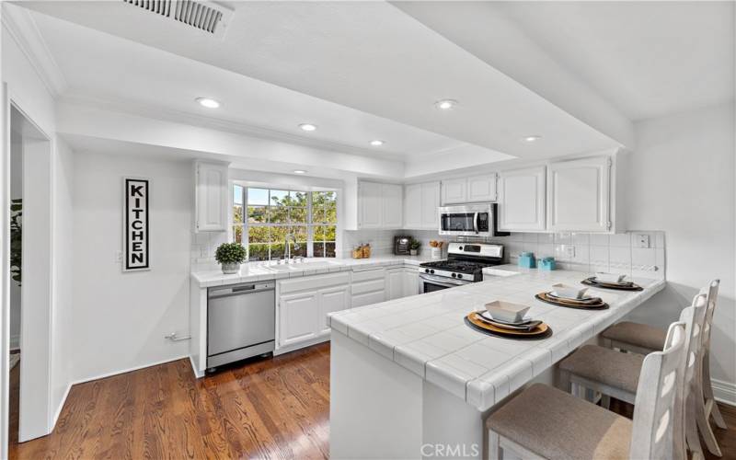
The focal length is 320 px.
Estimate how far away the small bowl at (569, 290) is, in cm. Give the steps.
Edge pixels: (551, 288), (585, 294)
True size: about 21.0 cm
Apparent size = sqrt((585 - 551)^2 + (294 - 288)^2) = 35 px
Distance = focal length * true size / apparent size = 320 * 21.0 / 35 = 192.0 cm
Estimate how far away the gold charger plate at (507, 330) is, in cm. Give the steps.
Edge pixels: (465, 321), (552, 333)
True size: about 39.0 cm
Apparent size = sqrt((552 - 465)^2 + (333 - 321)^2) = 88 px
Distance = focal length * true size / apparent size = 320 * 39.0 / 88 = 141.8 cm
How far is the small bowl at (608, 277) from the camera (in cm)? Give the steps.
Edge pixels: (594, 276), (625, 279)
True size: about 23.9 cm
Apparent size = sqrt((625 - 594)^2 + (279 - 276)^2) = 31 px
Distance = focal length * true size / apparent size = 320 * 23.9 / 31 = 246.7 cm
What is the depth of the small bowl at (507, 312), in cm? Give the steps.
Edge pixels: (484, 306), (527, 313)
True size: about 20.1 cm
Apparent size = sqrt((527 - 484)^2 + (313 - 306)^2) = 44 px
Distance = focal length * true size / apparent size = 320 * 20.1 / 44 = 146.2 cm
